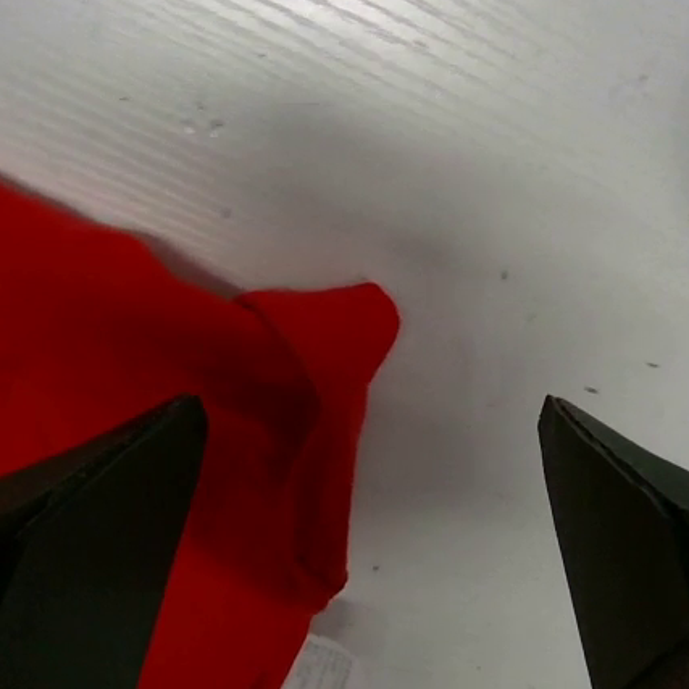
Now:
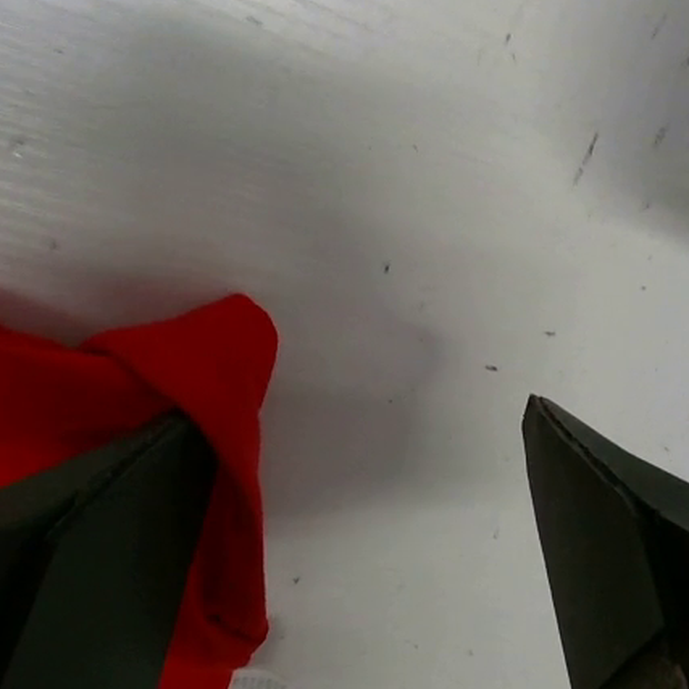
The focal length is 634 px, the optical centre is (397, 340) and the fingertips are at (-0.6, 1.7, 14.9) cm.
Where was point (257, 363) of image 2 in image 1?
[376, 341]
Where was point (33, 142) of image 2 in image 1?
[227, 127]
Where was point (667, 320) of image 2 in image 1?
out of view
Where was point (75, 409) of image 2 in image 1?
[222, 350]
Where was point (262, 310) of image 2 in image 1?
[389, 298]
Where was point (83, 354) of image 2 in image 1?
[235, 306]
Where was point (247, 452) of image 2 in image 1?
[352, 415]
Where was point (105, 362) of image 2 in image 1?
[252, 316]
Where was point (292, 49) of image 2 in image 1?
[448, 71]
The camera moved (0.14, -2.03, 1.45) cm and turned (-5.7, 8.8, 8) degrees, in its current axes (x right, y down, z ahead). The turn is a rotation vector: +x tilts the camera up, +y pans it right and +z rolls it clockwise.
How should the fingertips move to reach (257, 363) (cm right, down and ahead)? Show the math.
Same point in image 1: (376, 341)
Lens distortion: small
Without the rotation = (376, 341) rotated by (5.7, -8.8, -8) degrees = (273, 287)
Parallax in y = 287 − 363 = -76 px
Pixels from centre = 287 − 340 = -53 px
Depth = (focal length × move down − pixels from centre × move ahead) / parallax = (634 × (-2.03) − (-53) × 1.45) / (-76) = (-1287.02 − (-76.85)) / (-76) = -1210.17 / (-76) = 15.9 cm
Right of the camera = (x − centre x) × depth / focal length = (257 − 397) × 15.9 / 634 = -3.5 cm
Down from the camera = (y − centre y) × depth / focal length = (363 − 340) × 15.9 / 634 = 0.6 cm
From the fingertips = (right, down, depth) − fingertips = (-3.5, 0.6, 15.9) − (-0.6, 1.7, 14.9) = (-2.9, -1.1, 1.0) cm
Would closing now pinch that exact spot? maybe
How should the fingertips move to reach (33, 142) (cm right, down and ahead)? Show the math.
Same point in image 1: (227, 127)
Lens distortion: small
Without the rotation = (227, 127) rotated by (5.7, -8.8, -8) degrees = (72, 75)
Parallax in y = 75 − 142 = -67 px
Pixels from centre = 75 − 340 = -265 px
Depth = (focal length × move down − pixels from centre × move ahead) / parallax = (634 × (-2.03) − (-265) × 1.45) / (-67) = (-1287.02 − (-384.25)) / (-67) = -902.77 / (-67) = 13.5 cm
Right of the camera ≈ -7.9 cm
Down from the camera ≈ -4.3 cm
From the fingertips = (right, down, depth) − fingertips = (-7.9, -4.3, 13.5) − (-0.6, 1.7, 14.9) = (-7.3, -6.0, -1.4) cm
Would closing now pinch that exact spot? no
